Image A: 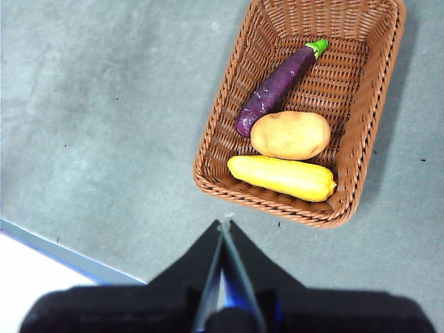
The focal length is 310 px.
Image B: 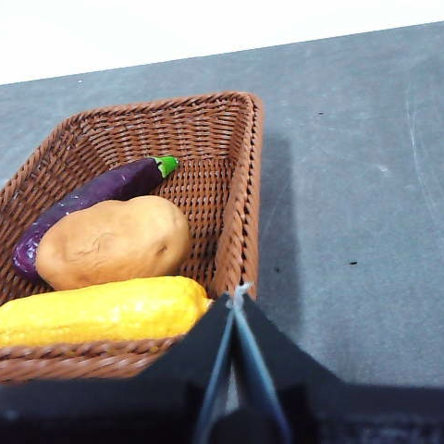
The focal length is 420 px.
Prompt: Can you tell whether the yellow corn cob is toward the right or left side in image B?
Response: Left.

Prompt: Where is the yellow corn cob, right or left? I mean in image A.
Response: Right.

